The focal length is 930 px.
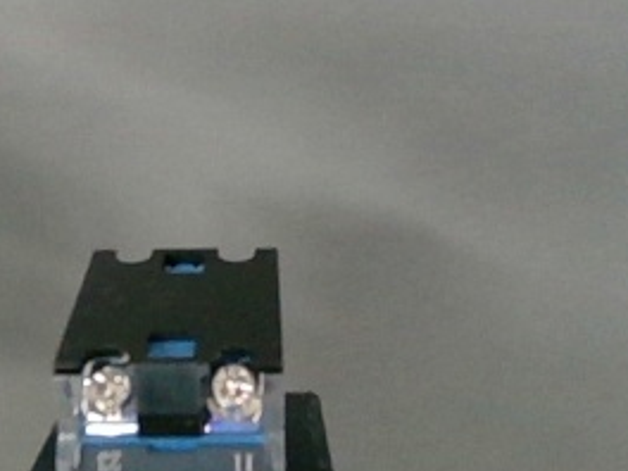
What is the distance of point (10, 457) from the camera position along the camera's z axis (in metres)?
0.26

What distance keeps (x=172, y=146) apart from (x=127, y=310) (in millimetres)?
84

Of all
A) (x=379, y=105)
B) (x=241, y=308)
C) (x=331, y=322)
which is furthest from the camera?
(x=331, y=322)

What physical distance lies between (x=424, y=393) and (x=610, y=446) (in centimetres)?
5.0

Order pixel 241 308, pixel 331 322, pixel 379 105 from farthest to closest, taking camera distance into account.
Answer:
pixel 331 322, pixel 379 105, pixel 241 308

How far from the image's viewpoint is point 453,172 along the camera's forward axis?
0.21 meters

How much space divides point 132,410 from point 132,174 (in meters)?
0.10

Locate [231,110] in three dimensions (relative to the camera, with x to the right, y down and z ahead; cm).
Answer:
(-1.8, -2.8, 20.3)

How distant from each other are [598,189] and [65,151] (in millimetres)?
121

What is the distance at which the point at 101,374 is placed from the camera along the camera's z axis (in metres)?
0.12

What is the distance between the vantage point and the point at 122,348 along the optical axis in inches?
4.82

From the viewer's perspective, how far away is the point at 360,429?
24.7 centimetres

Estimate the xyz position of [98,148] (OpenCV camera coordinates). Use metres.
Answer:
(-0.050, -0.020, 0.208)

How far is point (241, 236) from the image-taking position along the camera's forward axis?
0.22 m

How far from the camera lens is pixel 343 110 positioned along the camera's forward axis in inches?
7.98

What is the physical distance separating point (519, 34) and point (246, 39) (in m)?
0.06

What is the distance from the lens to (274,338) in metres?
0.13

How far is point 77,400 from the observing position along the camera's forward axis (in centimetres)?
12.1

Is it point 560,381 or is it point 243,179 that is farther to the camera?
point 560,381

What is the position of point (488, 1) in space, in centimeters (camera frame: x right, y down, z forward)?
(3.6, -4.9, 19.0)

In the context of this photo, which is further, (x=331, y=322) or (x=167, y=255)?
(x=331, y=322)

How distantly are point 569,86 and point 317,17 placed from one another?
0.185 ft

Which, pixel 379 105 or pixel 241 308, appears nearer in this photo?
pixel 241 308
